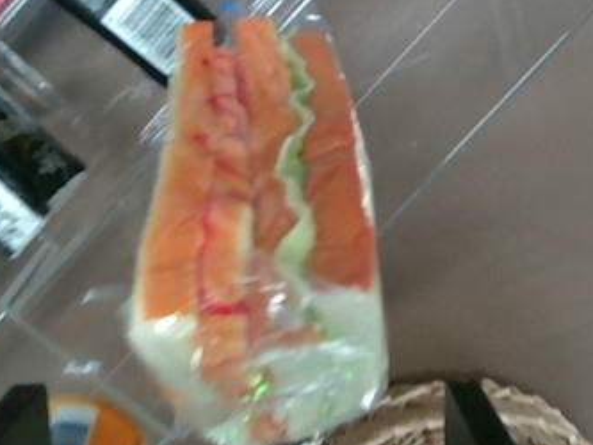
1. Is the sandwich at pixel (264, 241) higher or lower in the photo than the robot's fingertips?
Higher.
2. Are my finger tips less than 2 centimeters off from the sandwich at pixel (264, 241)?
No.
